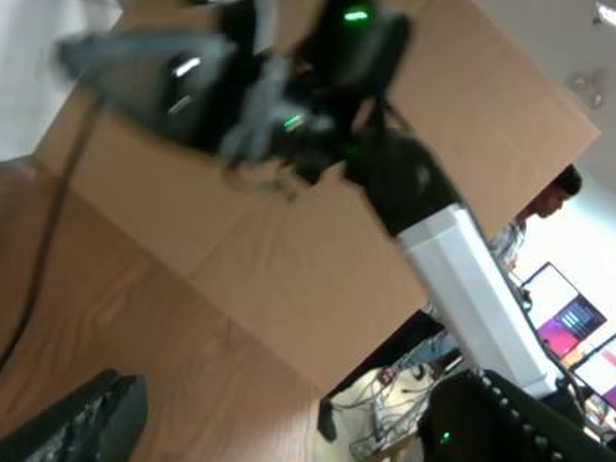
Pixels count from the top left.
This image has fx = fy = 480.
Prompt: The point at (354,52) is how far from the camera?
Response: 32.0 centimetres or so.

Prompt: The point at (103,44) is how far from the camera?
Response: 23.9 centimetres or so.

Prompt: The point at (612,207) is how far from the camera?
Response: 368.6 centimetres or so.

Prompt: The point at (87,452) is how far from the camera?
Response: 7.9 centimetres or so.

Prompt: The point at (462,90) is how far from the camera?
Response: 88.0 centimetres or so.

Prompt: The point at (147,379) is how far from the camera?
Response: 75.0 centimetres or so.

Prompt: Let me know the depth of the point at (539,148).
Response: I'd say 90.7 centimetres.

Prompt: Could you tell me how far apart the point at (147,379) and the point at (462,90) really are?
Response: Roughly 74.3 centimetres.

